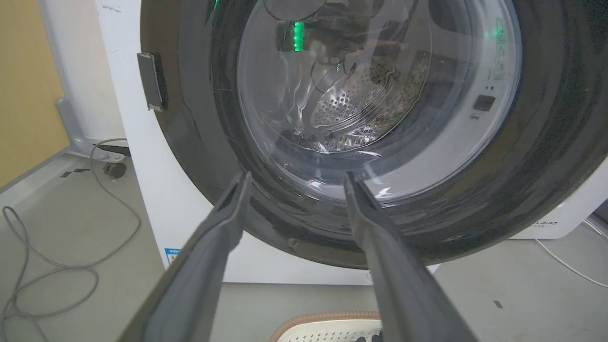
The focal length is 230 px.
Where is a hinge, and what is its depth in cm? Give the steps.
Position in the image: (151, 80)
Edge pixels: (148, 53), (159, 111)
Span in the image = √((159 - 148)² + (111 - 53)²) = 59 px
Real span ≈ 6.1 cm
Depth = focal length × real span / span in the image = 230 × 6.1 / 59 = 23.8 cm
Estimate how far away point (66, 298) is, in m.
0.471
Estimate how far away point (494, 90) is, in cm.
32.2
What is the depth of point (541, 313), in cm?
56.5
